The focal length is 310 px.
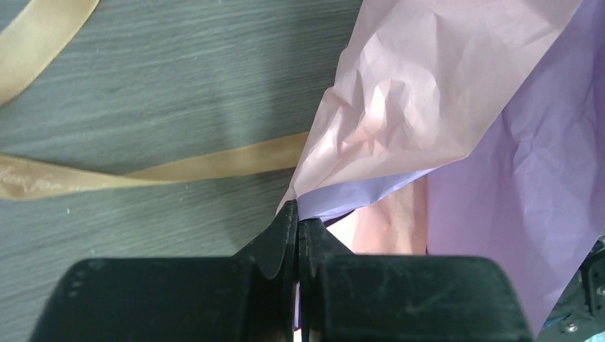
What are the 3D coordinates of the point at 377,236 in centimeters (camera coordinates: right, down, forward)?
(5.7, 4.9, 23.2)

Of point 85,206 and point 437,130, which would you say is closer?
point 437,130

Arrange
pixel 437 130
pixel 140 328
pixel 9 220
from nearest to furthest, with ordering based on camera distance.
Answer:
pixel 140 328 → pixel 437 130 → pixel 9 220

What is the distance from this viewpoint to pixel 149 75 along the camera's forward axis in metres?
0.20

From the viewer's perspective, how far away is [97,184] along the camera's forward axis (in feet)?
0.61

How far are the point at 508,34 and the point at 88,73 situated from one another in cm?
23.0

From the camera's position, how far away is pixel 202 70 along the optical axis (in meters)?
0.21

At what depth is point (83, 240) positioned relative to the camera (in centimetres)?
19.8

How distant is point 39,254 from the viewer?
192mm

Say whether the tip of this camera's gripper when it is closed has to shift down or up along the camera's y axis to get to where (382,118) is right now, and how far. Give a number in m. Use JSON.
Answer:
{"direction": "up", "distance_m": 0.041}

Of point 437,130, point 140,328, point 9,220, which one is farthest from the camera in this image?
point 9,220

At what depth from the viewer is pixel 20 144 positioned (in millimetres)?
184

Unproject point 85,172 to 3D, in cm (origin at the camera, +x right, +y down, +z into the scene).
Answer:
(-13.0, 0.0, 18.3)

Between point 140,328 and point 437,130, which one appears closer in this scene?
point 140,328

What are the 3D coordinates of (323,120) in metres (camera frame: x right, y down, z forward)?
(0.009, -0.023, 0.139)

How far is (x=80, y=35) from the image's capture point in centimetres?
18.8

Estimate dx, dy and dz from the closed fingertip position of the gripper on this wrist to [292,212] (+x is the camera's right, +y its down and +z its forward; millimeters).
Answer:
(-1, -2, -24)

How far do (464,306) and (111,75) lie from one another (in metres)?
0.23

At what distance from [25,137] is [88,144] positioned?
0.03m

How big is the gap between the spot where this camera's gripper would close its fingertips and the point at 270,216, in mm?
88

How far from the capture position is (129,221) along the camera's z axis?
205 mm

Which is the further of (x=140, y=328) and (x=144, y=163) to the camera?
(x=144, y=163)

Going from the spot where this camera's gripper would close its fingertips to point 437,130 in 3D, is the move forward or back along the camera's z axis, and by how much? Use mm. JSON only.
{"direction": "back", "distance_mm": 18}

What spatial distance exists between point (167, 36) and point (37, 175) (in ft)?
0.38

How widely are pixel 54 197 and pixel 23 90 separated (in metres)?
0.07

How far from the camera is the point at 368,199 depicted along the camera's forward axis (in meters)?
0.12

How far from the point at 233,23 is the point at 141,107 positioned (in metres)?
0.09
